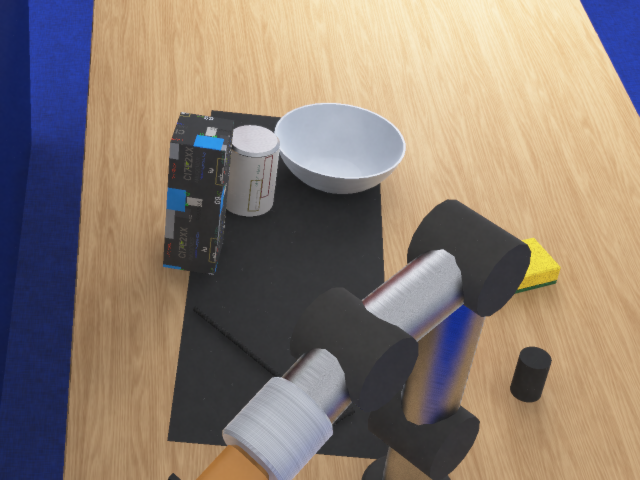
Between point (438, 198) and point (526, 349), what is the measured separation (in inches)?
15.11

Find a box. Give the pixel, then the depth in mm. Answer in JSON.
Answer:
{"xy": [197, 192], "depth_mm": 1667}

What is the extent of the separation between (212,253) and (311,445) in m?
0.610

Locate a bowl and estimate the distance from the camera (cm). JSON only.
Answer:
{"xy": [339, 147], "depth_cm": 199.5}

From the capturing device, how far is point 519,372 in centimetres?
161.3

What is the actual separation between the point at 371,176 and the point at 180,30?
552 mm

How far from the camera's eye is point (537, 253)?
181.8 cm

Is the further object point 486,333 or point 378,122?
point 378,122

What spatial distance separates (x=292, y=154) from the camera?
1952 millimetres

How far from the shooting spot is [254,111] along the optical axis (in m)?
2.065

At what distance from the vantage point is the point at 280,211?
1.873 meters

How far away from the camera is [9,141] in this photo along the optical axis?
7.960 ft

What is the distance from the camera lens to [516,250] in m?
1.225

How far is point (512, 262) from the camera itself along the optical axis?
123.2cm

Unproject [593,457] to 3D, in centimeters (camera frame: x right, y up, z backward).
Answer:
(32.3, -25.7, -157.1)

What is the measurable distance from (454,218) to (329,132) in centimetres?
77.6

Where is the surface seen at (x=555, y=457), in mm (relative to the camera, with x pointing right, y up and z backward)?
(277, -256, -1564)

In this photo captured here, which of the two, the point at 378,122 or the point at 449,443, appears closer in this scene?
the point at 449,443
